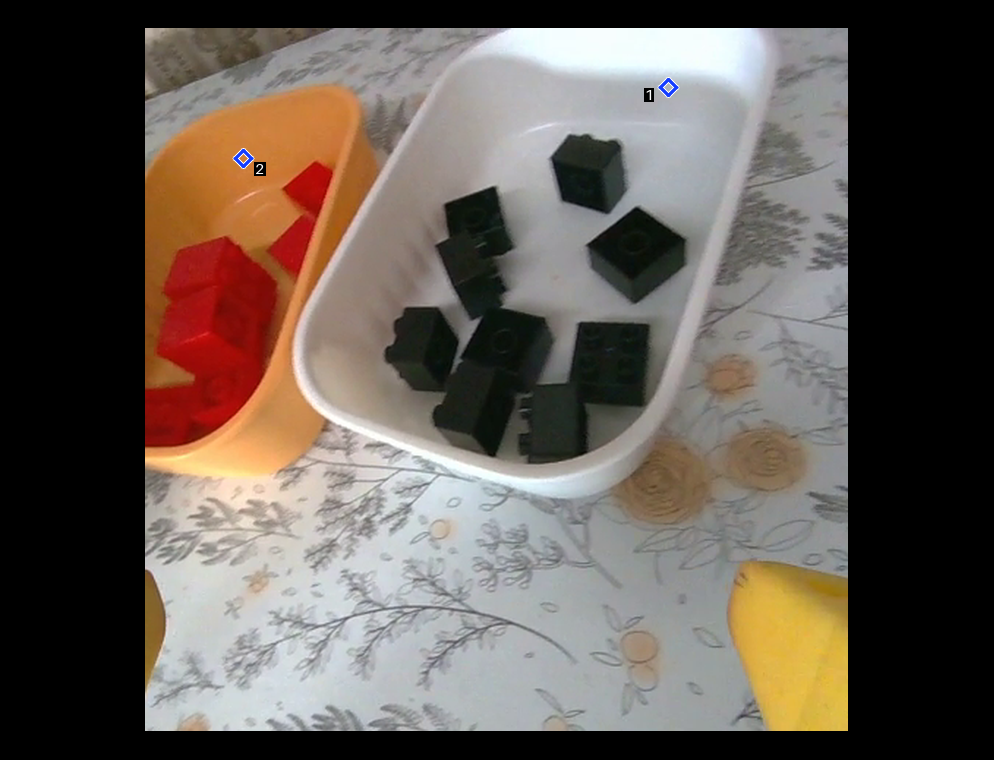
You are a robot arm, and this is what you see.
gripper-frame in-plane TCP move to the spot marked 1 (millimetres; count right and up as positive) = (122, 85)
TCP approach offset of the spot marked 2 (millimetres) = 360
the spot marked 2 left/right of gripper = left
